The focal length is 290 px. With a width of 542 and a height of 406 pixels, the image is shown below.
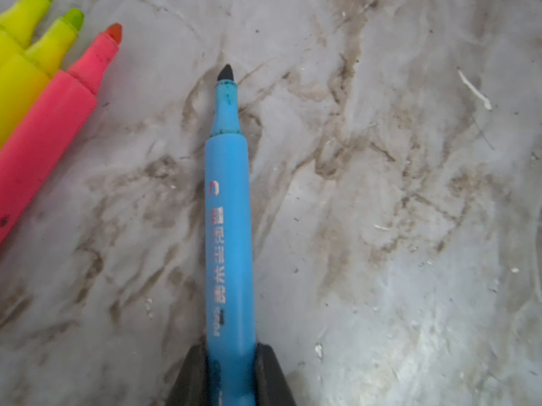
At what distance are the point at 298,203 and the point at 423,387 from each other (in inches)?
2.79

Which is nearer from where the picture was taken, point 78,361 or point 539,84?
point 78,361

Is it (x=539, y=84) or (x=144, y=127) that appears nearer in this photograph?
(x=144, y=127)

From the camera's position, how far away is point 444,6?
129mm

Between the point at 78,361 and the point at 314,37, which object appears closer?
the point at 78,361

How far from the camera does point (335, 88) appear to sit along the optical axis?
0.386 feet

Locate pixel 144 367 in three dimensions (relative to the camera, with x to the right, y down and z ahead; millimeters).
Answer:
(-42, 51, 94)

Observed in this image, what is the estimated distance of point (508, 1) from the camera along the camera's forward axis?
134 mm

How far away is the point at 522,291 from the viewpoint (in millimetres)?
118

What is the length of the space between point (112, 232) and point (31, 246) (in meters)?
0.028

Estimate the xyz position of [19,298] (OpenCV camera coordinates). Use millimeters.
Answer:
(-85, 30, 90)

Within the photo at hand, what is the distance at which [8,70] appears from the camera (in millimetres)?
87

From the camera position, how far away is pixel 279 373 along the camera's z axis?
0.081 meters

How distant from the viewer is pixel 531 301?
0.118 meters

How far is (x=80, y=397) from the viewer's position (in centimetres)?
9.0

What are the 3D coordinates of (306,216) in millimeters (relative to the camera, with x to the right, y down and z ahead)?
(12, 5, 109)

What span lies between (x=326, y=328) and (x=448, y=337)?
4.3 centimetres

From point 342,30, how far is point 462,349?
11.8cm

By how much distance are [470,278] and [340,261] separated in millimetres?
47

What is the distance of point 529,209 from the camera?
0.402 ft

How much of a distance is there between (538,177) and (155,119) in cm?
14.6
